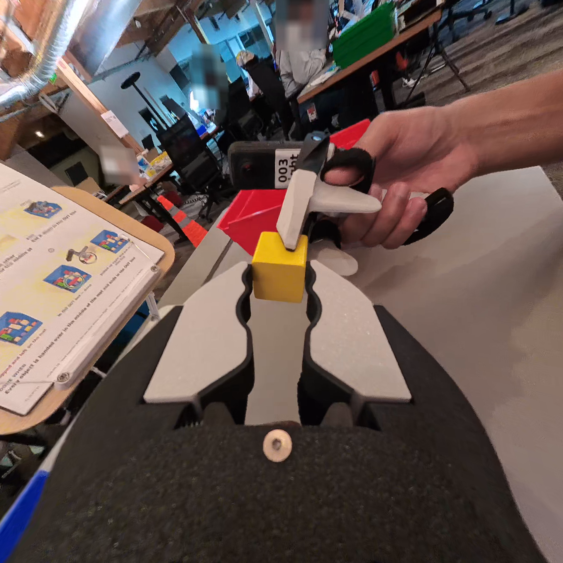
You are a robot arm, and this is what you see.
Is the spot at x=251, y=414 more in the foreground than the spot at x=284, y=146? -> No.
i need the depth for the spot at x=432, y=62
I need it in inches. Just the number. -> 105.6
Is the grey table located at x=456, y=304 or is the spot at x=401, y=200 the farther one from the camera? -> grey table located at x=456, y=304
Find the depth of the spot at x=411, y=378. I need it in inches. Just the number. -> 2.6
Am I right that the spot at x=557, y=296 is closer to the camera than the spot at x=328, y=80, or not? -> Yes.
